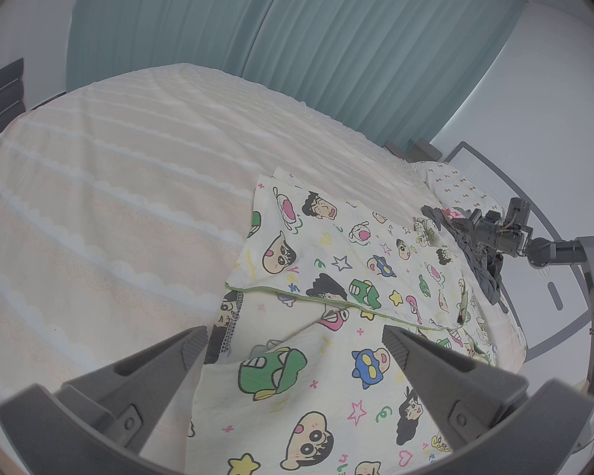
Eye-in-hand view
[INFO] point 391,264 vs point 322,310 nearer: point 322,310
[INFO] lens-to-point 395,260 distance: 0.302 m
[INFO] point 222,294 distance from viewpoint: 0.155 m
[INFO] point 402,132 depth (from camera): 1.426 m
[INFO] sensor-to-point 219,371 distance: 0.109 m
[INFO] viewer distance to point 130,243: 0.138 m
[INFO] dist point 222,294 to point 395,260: 0.279 m
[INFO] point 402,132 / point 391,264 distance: 1.713 m
